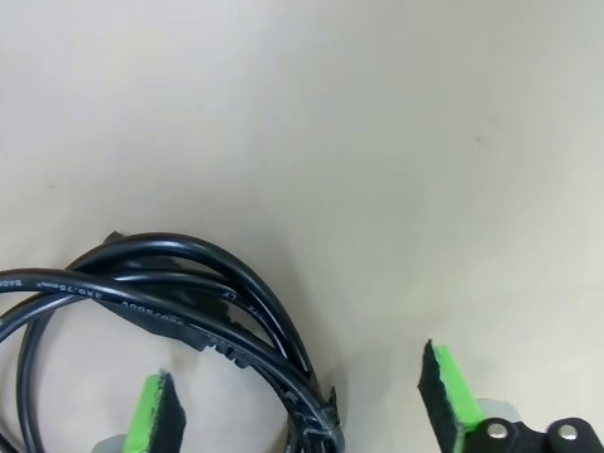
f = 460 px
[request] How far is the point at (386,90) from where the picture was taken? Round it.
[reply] Close to 14 cm.
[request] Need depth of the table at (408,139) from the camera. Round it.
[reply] It's roughly 14 cm from the lens.
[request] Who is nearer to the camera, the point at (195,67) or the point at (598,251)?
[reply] It looks like the point at (195,67) is nearer.
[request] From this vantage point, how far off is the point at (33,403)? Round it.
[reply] Around 16 cm.
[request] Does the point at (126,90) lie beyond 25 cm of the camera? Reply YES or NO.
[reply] NO
